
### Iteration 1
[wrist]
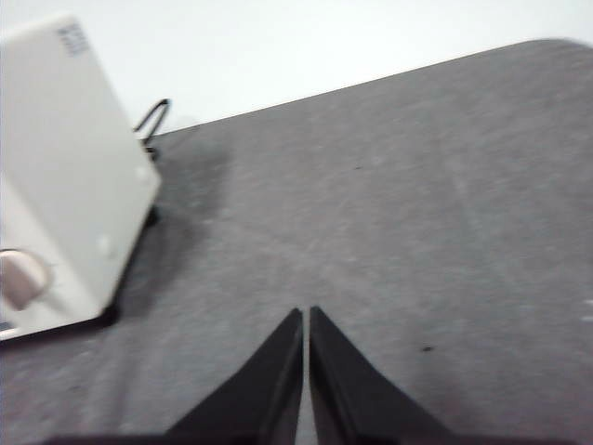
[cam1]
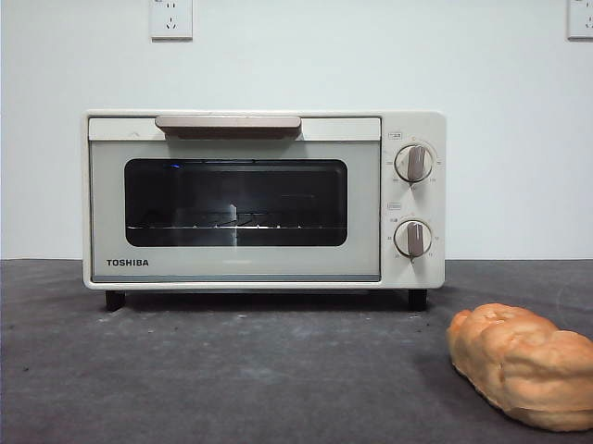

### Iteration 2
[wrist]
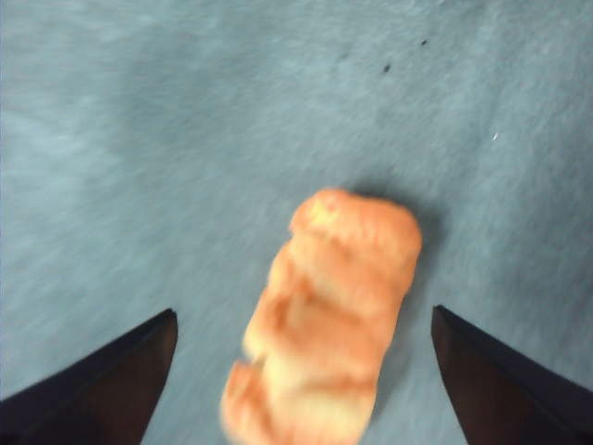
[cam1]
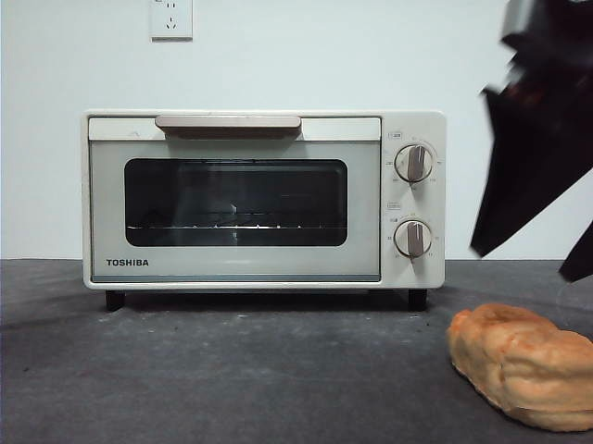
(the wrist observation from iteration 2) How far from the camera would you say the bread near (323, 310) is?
Somewhere near 160 millimeters.

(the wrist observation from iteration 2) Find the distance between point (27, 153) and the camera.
Its depth is about 261 millimeters.

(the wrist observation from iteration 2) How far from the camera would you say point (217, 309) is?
It's about 209 millimeters away.

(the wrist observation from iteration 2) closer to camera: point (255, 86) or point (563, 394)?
That would be point (563, 394).

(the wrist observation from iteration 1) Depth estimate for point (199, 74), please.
Its depth is about 651 millimeters.

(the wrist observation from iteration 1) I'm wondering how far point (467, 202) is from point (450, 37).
That's roughly 405 millimeters.

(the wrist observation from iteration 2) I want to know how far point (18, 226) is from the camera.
I'd say 250 millimeters.

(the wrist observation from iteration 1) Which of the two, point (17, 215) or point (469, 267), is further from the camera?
That would be point (469, 267).

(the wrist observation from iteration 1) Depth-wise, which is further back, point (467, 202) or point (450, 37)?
Point (450, 37) is further away.

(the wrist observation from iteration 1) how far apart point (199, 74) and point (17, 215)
About 462 millimeters, straight-line.

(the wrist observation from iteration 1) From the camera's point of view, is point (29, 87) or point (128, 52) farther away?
Point (128, 52) is more distant.

